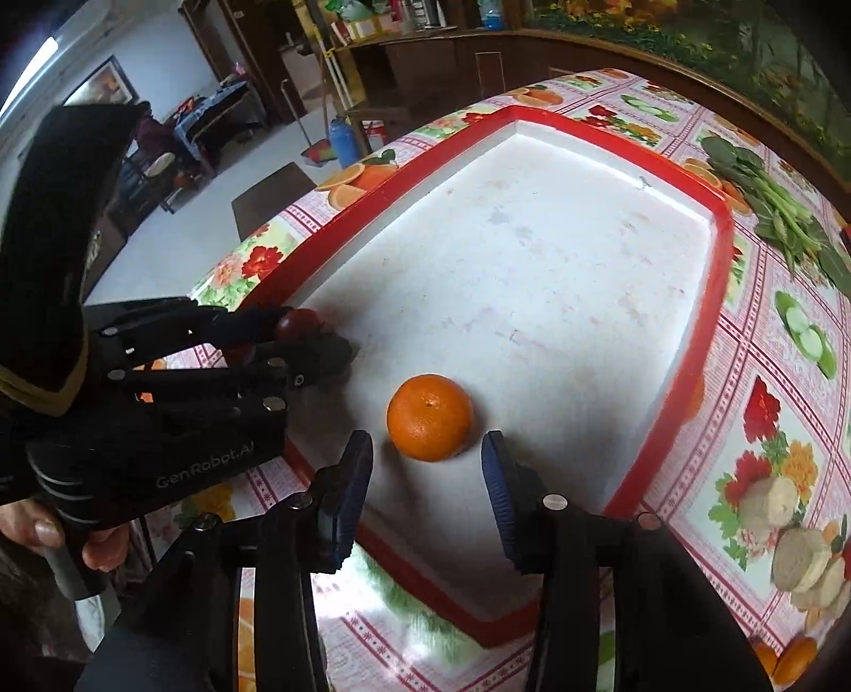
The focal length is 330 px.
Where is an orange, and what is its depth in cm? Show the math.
Position in the image: (430, 414)
Endpoints: (419, 460), (440, 376)
Apparent size = √((440 - 419)² + (460 - 376)²) = 87 px
Physical size ≈ 3.3 cm
Distance from the camera = focal length · physical size / apparent size = 330 · 3.3 / 87 = 12.5 cm
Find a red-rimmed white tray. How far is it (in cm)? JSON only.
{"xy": [539, 260], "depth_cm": 17.0}
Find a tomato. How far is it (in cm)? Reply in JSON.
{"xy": [299, 323], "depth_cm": 14.8}
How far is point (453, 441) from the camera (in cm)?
11.5
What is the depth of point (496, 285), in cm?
16.8
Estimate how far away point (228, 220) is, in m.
1.773
